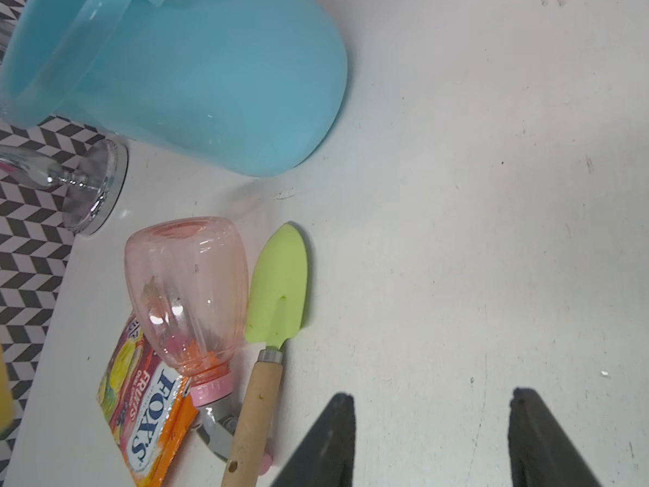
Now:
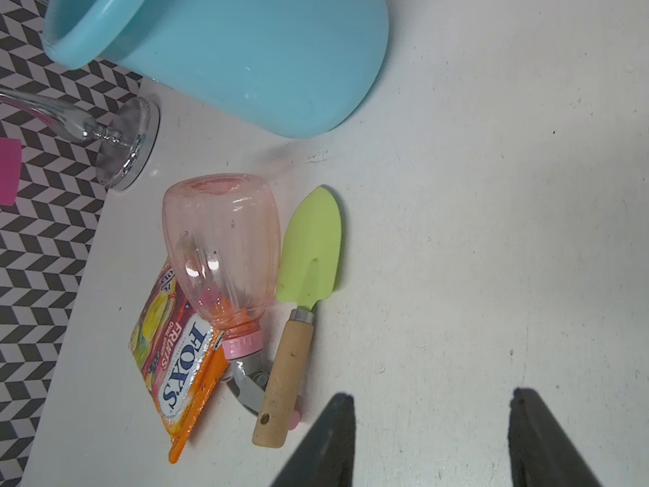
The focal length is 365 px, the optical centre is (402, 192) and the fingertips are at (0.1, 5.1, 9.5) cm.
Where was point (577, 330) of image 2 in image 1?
[531, 354]
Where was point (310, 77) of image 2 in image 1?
[270, 119]
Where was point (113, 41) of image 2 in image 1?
[66, 99]
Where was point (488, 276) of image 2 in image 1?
[447, 305]
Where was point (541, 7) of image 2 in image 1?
[485, 43]
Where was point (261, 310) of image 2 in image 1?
[230, 352]
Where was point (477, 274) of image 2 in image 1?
[437, 304]
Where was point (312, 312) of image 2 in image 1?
[280, 352]
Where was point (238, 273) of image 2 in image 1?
[205, 317]
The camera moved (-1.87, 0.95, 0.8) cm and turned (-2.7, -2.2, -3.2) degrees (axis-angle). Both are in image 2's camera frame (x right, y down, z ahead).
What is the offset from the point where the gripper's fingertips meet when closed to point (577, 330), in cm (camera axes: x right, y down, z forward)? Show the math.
In image 1: (531, 354)
Lens distortion: small
With the camera's turn undone = (531, 354) rotated by (2.7, 2.2, 3.2) degrees = (535, 343)
Shift in x = 535 - 577 = -42 px
Pixels from centre = 535 - 402 = 133 px
Depth = (focal length × move right - pixels from centre × move ahead) / shift = (365 × (-1.87) - 133 × 0.8) / (-42) = (-682.55 - 106.4) / (-42) = -788.95 / (-42) = 18.8 cm
Right of the camera ≈ 9.0 cm
Down from the camera ≈ 6.6 cm
From the fingertips = (right, down, depth) - fingertips = (9.0, 6.6, 18.8) - (0.1, 5.1, 9.5) = (8.9, 1.5, 9.3) cm
Between the fingers? no
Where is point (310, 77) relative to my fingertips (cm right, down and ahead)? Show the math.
In image 1: (270, 119)
Lens distortion: small
With the camera's turn undone = (270, 119) rotated by (2.7, 2.2, 3.2) degrees = (289, 95)
Shift in x = 289 - 310 = -21 px
Pixels from centre = 289 - 402 = -113 px
Depth = (focal length × move right - pixels from centre × move ahead) / shift = (365 × (-1.87) - (-113) × 0.8) / (-21) = (-682.55 - (-90.4)) / (-21) = -592.15 / (-21) = 28.2 cm
Right of the camera ≈ -7.1 cm
Down from the camera ≈ -8.4 cm
From the fingertips = (right, down, depth) - fingertips = (-7.1, -8.4, 28.2) - (0.1, 5.1, 9.5) = (-7.2, -13.5, 18.7) cm
Between the fingers? no
